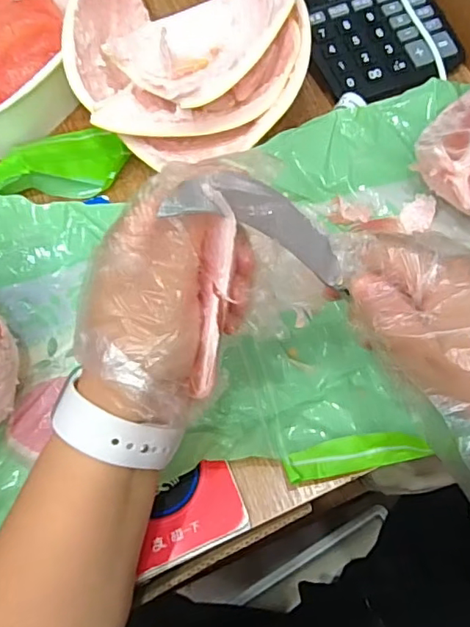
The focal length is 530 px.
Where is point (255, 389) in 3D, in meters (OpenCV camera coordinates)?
(0.015, 0.047, 0.329)

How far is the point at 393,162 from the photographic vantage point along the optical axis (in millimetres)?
392

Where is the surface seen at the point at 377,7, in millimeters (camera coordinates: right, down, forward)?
(121, -254, 437)

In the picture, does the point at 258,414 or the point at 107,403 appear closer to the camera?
the point at 107,403

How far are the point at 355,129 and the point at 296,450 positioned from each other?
0.244 m

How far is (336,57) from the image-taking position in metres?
0.424

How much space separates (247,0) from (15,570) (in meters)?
0.378

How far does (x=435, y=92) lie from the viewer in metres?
0.389

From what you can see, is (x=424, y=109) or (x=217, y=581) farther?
(x=217, y=581)

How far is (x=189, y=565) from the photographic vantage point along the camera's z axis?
1.015 feet

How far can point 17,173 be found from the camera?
394 mm

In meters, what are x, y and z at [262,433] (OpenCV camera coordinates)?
(0.018, 0.072, 0.316)

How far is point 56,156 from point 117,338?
23.1 cm

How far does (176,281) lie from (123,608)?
164 millimetres

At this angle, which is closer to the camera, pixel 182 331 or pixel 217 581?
pixel 182 331

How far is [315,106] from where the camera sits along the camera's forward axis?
16.98 inches

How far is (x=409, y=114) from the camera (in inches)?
15.63

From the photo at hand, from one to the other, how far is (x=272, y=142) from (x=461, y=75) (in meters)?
0.184

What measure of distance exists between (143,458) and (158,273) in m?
0.085

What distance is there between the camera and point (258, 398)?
1.077 feet

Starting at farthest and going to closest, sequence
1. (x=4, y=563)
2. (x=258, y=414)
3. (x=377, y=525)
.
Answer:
(x=377, y=525) → (x=258, y=414) → (x=4, y=563)

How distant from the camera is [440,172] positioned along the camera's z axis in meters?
0.333

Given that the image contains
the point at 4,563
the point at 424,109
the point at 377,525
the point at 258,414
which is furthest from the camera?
the point at 377,525
